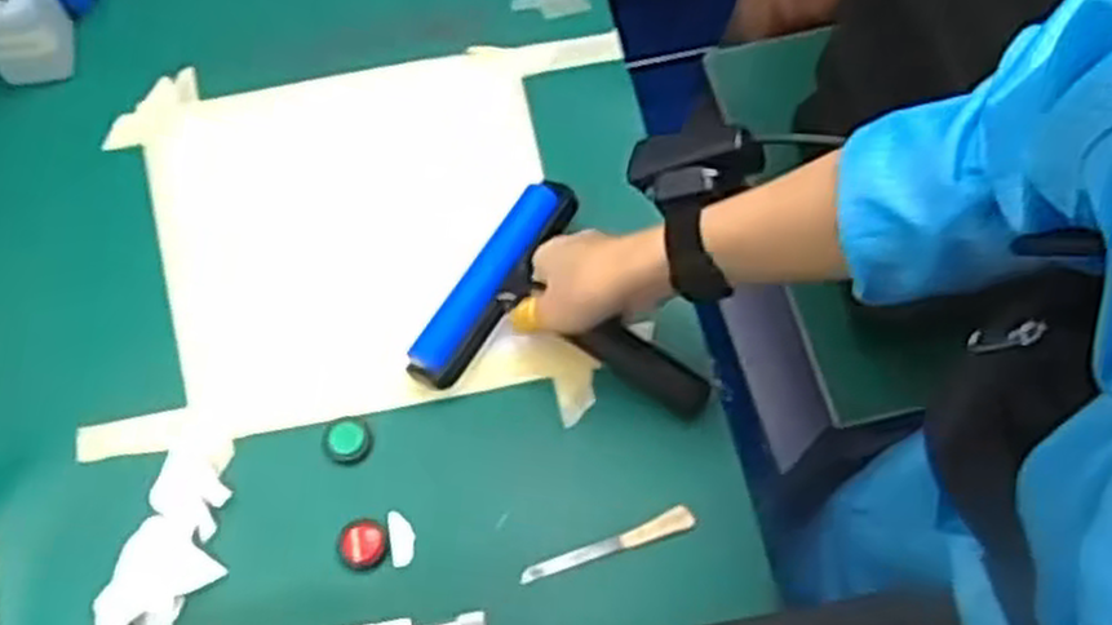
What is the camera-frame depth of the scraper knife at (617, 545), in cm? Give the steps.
Edges: (521, 573), (694, 513)
Physical size across the view ≈ 11.6 cm
Apparent size = √((694 − 521)² + (573 − 513)²) = 183 px
Focal length ≈ 1020 px
Depth = focal length × physical size / apparent size = 1020 × 11.6 / 183 = 64.7 cm
